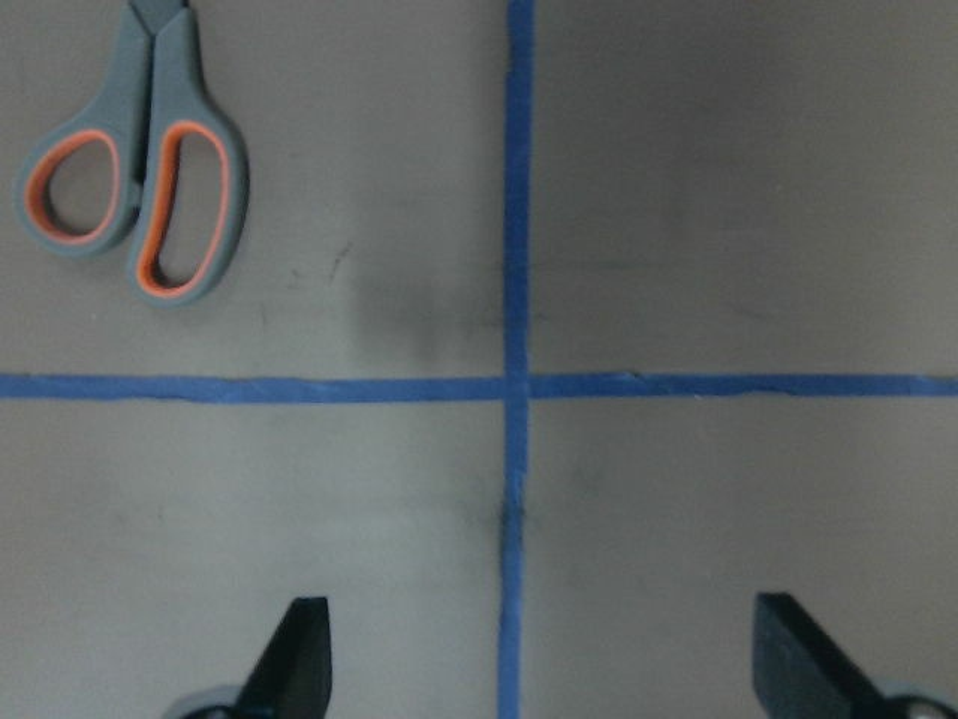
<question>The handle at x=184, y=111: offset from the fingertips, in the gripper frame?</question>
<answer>122 mm left, 139 mm up and 109 mm forward</answer>
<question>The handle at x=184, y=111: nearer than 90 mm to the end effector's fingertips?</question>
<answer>No</answer>
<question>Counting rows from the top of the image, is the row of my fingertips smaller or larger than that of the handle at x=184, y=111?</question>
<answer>Larger</answer>
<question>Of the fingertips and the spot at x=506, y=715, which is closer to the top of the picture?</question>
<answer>The fingertips</answer>
